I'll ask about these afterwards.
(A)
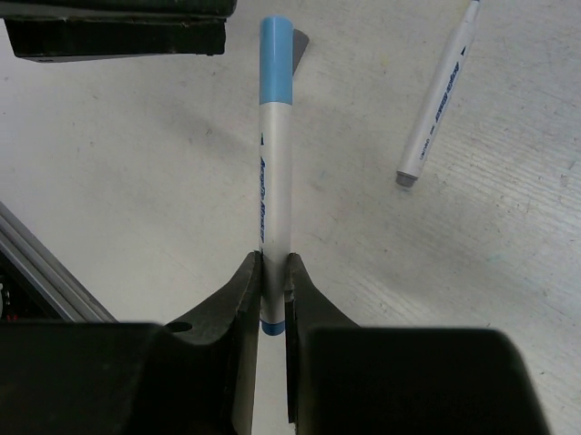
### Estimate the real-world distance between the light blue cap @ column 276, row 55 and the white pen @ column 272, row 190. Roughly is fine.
They're about 49 millimeters apart.

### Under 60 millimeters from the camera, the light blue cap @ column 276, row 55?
No

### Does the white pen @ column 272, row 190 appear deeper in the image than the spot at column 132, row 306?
No

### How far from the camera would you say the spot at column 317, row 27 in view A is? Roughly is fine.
Around 241 millimeters.

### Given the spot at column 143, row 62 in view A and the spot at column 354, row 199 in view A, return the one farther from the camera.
The spot at column 143, row 62 in view A, I'd say.

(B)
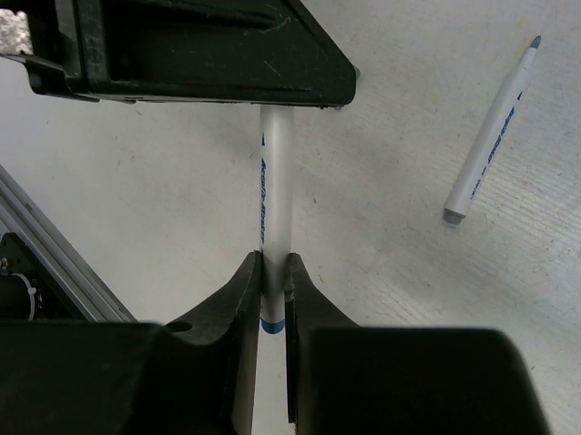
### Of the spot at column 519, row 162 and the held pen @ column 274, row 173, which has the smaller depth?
The held pen @ column 274, row 173.

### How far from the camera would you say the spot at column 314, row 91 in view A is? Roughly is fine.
243 millimeters or so.

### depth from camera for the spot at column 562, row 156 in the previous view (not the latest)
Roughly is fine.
Roughly 184 millimeters.

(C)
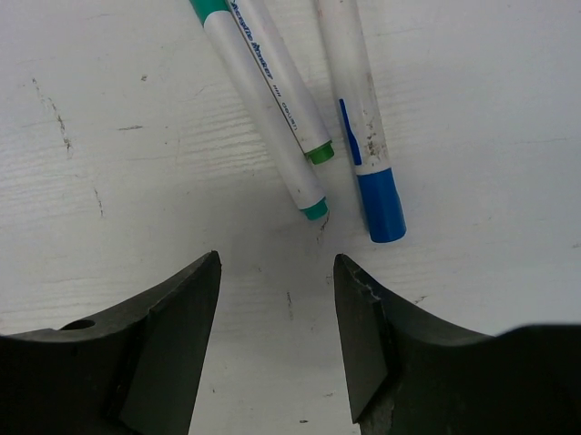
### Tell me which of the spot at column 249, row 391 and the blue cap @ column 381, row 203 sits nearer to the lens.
Pretty sure it's the blue cap @ column 381, row 203.

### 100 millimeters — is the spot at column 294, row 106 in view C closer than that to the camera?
No

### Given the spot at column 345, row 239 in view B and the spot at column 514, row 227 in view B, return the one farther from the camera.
I'd go with the spot at column 345, row 239 in view B.

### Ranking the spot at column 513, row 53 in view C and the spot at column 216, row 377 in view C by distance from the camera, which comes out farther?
The spot at column 216, row 377 in view C, by depth.

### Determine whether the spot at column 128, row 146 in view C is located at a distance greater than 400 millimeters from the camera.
No

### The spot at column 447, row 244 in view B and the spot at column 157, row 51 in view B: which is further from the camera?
The spot at column 447, row 244 in view B is deeper.

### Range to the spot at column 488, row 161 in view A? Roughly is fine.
About 199 millimeters.

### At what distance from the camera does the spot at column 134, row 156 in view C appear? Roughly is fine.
Somewhere near 163 millimeters.

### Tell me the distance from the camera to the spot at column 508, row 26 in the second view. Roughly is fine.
Around 208 millimeters.

